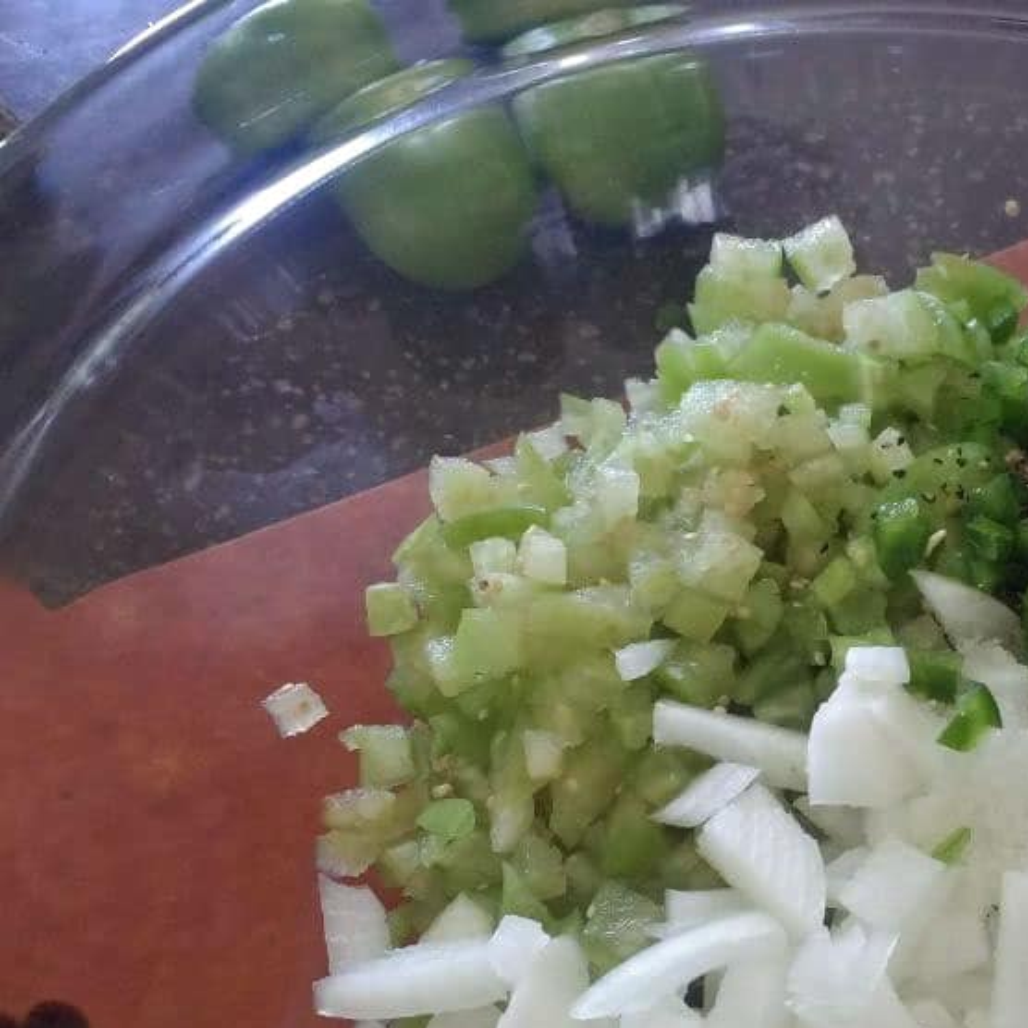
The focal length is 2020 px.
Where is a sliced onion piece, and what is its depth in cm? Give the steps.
Position in the image: (677, 964)
Opposite edges: (570, 1012), (775, 921)
Size in the image = sqrt((775 - 570)^2 + (1012 - 921)^2) = 224 px
True size: about 3.4 cm
Depth = focal length * true size / size in the image = 2020 * 3.4 / 224 = 30.7 cm
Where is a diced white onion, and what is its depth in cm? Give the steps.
Position in the image: (967, 611)
Opposite edges: (910, 577), (1019, 638)
Size in the image = sqrt((1019 - 910)^2 + (638 - 577)^2) = 125 px
True size: about 2.0 cm
Depth = focal length * true size / size in the image = 2020 * 2.0 / 125 = 32.3 cm
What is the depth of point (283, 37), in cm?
36.0
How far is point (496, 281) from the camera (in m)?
0.393
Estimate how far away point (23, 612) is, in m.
0.358
